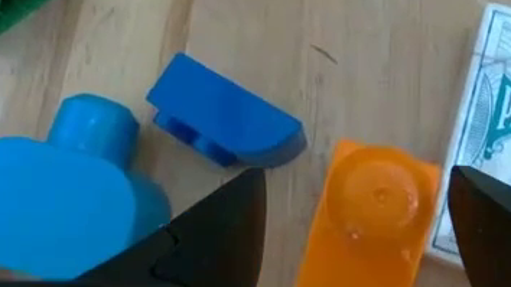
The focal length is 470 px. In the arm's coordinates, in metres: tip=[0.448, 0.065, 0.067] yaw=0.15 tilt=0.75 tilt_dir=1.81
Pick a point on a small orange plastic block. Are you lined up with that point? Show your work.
Small orange plastic block: at (374, 212)
Where the gripper would land, going straight down: (355, 190)
Offset right in the picture ~ 0.004 m
Offset up in the picture ~ -0.006 m
Picture right, in the arm's axes = (cos(yaw), sin(yaw)) = (cos(0.15), sin(0.15)) = (0.989, 0.149)
Picture up, in the arm's axes = (-sin(yaw), cos(yaw)) = (-0.149, 0.989)
Move = offset right * picture right + offset up * picture up = 0.004 * (0.989, 0.149) + (-0.006) * (-0.149, 0.989) = (0.005, -0.005) m
New position = tip + move = (0.448, 0.065) + (0.005, -0.005) = (0.453, 0.060) m
Distance to move = sqrt(0.005**2 + (-0.005)**2) = 0.007 m
Lined up (within 0.02 m)? 0.007 < 0.02, so yes
